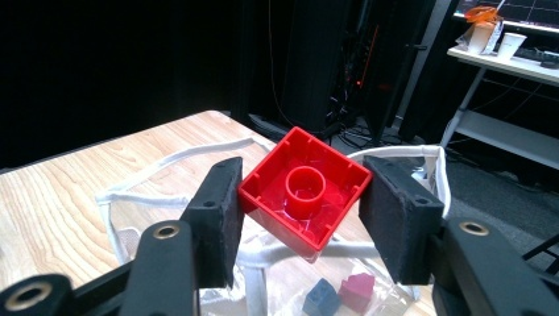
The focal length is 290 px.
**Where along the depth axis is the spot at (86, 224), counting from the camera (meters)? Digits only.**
0.38

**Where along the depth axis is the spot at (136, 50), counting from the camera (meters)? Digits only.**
1.24

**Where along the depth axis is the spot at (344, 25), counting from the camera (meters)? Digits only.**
1.43

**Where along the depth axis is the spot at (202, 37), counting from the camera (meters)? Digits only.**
1.46

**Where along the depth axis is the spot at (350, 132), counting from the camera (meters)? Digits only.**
2.02

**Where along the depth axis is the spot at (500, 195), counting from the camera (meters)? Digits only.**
1.64

